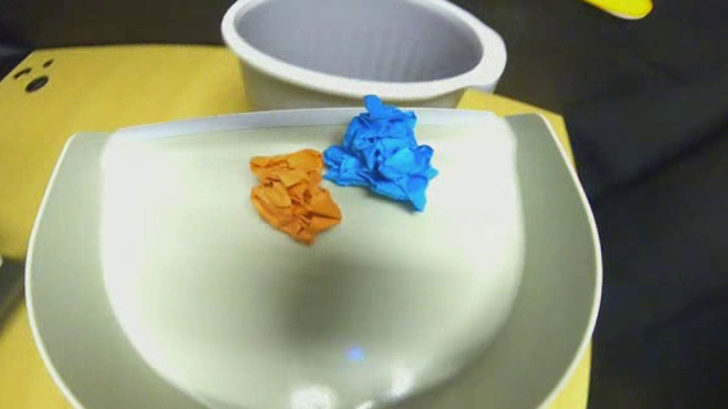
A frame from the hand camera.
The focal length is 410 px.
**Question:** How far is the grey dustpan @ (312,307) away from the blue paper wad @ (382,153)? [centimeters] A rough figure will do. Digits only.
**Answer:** 8

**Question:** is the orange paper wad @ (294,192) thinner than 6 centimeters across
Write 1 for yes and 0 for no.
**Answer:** 1

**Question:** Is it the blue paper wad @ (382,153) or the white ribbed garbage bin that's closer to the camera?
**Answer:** blue paper wad

